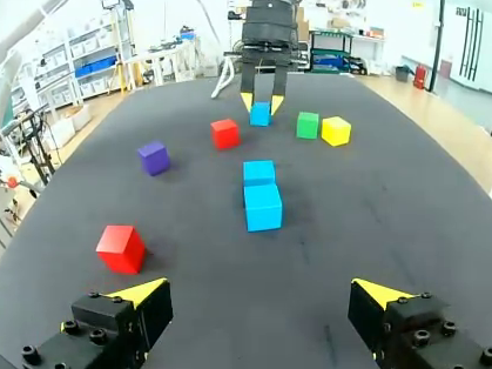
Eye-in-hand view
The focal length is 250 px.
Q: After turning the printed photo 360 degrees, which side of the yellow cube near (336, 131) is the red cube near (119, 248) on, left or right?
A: Left
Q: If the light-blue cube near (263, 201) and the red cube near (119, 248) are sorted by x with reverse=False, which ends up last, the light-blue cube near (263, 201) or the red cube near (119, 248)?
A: The light-blue cube
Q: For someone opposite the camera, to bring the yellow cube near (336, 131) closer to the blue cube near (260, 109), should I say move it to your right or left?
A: Right
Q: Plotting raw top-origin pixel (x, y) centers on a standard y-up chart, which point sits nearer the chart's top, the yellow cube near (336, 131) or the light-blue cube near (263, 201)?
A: The light-blue cube
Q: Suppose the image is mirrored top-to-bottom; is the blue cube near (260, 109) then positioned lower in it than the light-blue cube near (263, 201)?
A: Yes
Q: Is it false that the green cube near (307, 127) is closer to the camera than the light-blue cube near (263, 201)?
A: Yes
